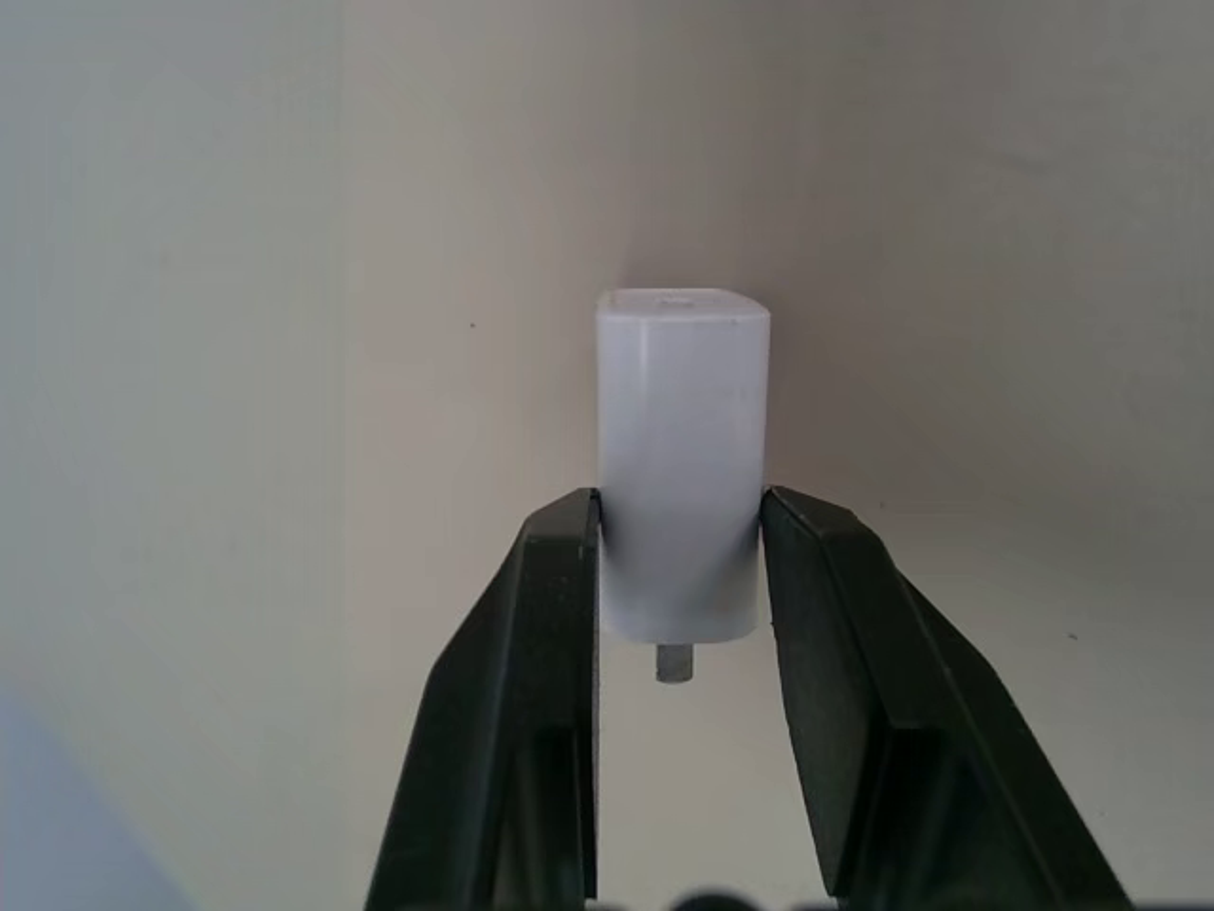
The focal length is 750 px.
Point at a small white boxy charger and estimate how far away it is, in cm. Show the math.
Position in the image: (680, 350)
Opposite edges: (600, 484), (761, 484)
Size in the image = 761 − 600 = 161 px
Physical size ≈ 2.1 cm
Depth = focal length × physical size / size in the image = 750 × 2.1 / 161 = 9.8 cm
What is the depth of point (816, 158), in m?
0.107
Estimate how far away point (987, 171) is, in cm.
10.0
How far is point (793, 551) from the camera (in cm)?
8.6
